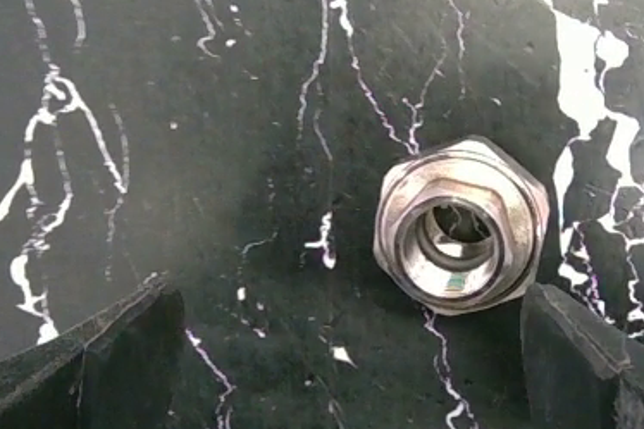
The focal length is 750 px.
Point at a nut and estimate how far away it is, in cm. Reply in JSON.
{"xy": [464, 202], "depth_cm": 18.1}
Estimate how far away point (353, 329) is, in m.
0.217
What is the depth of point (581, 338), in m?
0.111
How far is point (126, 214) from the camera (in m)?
0.223
